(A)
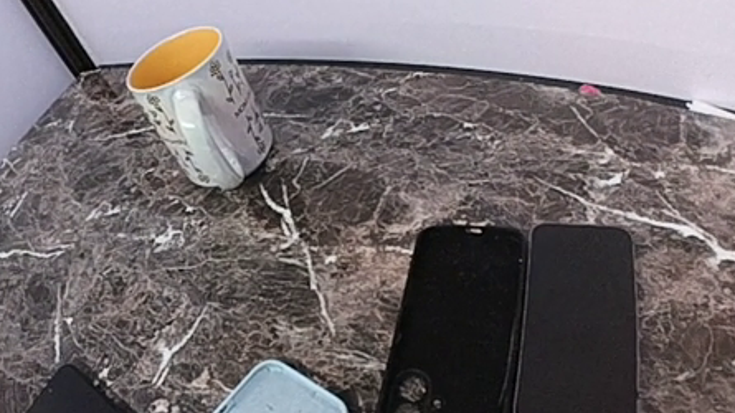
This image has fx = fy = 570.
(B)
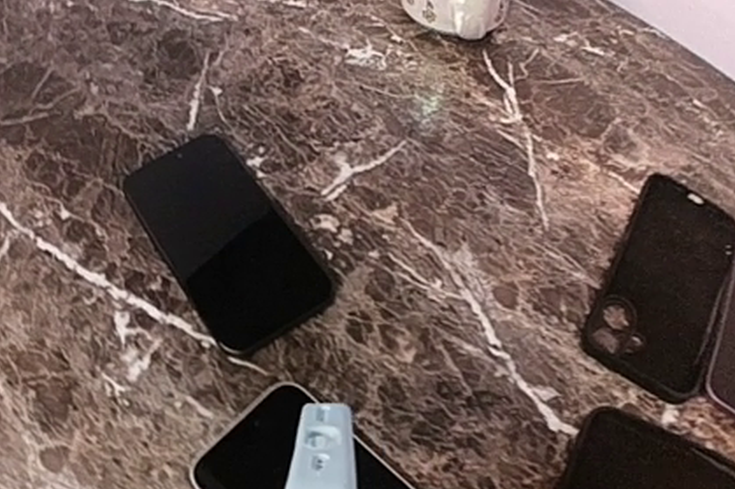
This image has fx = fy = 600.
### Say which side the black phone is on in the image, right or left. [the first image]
right

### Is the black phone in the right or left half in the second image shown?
left

